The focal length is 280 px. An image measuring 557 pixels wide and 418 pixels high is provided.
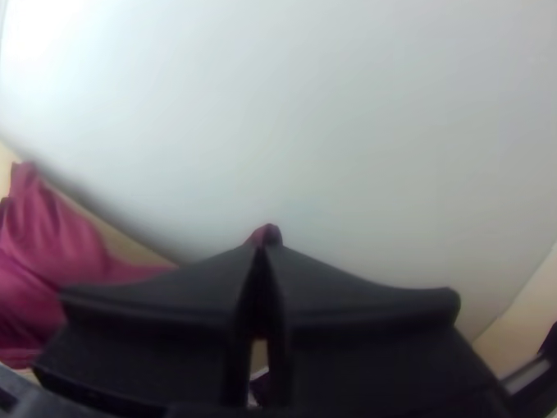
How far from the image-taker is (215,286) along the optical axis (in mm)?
57

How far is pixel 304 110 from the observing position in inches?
16.81

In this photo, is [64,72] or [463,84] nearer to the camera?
[463,84]

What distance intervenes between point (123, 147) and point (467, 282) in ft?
2.694

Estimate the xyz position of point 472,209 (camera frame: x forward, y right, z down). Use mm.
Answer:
(443, 366, 13)

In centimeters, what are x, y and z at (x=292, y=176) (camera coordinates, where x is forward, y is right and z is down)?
(48.4, 2.4, -5.6)

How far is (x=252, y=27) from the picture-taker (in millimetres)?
378

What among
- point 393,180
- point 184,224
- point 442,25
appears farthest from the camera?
point 184,224

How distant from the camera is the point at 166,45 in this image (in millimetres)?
415

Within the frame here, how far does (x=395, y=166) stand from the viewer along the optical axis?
437 millimetres

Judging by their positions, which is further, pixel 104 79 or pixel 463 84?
pixel 104 79

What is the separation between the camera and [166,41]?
41.2cm

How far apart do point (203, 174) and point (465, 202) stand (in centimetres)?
49.9

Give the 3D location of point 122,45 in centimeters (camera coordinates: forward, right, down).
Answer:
(42.9, -31.1, -31.8)

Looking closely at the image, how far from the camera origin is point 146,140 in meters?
0.515

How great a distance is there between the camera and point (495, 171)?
40.0cm

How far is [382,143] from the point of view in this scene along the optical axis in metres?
0.425

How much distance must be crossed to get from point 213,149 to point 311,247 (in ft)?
0.859

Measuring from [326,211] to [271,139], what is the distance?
161 millimetres

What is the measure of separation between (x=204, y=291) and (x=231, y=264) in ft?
0.069

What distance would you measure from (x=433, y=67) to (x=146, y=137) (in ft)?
1.781

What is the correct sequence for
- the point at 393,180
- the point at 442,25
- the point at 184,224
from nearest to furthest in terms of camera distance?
the point at 442,25 → the point at 393,180 → the point at 184,224

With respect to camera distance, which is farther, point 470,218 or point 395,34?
point 470,218
